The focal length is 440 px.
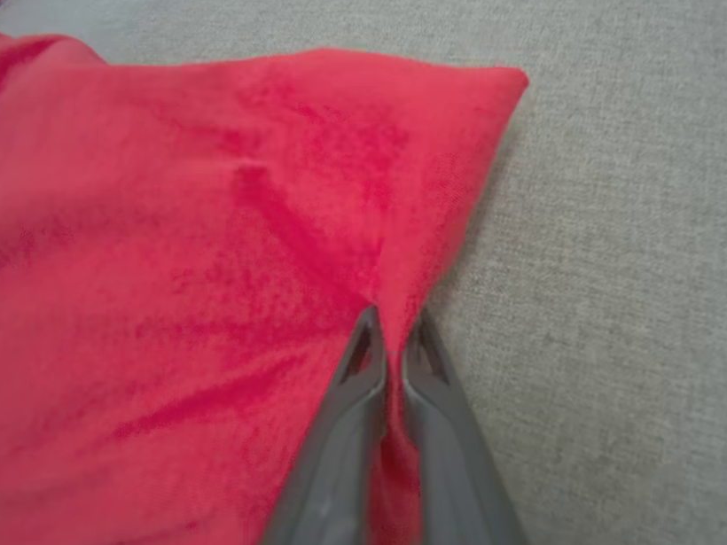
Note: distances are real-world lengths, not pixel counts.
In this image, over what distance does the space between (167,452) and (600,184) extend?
122 mm

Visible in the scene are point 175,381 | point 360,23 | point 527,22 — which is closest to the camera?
point 175,381

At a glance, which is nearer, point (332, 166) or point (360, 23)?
point (332, 166)

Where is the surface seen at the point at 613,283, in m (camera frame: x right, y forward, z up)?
(0.057, 0.094, -0.002)

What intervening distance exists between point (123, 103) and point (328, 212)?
6.6 cm

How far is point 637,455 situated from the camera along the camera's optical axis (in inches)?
3.06

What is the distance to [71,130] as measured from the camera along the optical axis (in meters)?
0.127

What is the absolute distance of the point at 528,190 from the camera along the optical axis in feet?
0.370

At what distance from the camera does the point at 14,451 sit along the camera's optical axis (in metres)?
0.109

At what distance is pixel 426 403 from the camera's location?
0.235 ft

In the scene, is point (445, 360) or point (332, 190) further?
point (332, 190)

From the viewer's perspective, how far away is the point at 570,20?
142mm

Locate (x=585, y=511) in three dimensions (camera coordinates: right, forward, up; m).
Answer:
(0.043, 0.077, -0.046)

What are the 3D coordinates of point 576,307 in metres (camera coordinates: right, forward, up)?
(0.049, 0.094, -0.008)

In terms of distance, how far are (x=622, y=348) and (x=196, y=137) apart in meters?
0.121

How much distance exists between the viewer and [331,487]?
0.060 m

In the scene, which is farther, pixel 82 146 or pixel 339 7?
pixel 339 7

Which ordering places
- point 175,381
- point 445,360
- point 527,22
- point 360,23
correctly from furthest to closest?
point 360,23 → point 527,22 → point 175,381 → point 445,360

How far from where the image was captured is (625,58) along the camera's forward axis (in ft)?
0.412

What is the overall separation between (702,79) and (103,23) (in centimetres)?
28.0

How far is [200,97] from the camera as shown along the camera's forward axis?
0.427 ft

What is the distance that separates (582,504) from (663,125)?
0.321 feet

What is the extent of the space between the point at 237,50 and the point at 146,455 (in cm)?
15.9
